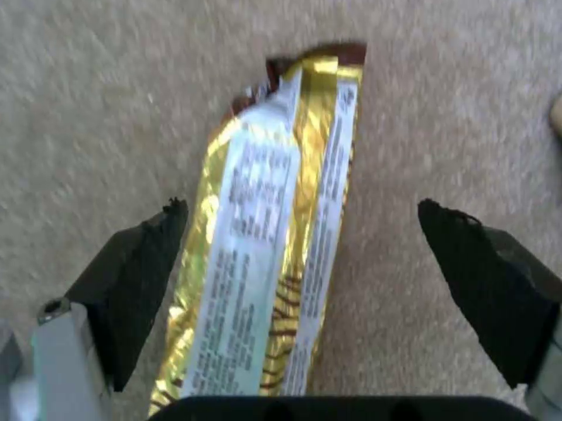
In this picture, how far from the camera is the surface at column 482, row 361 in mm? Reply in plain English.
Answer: 166 mm.
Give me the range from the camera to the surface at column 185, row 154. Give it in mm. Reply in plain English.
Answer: 156 mm from the camera.
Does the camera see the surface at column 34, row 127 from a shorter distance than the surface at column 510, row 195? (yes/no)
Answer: Yes.
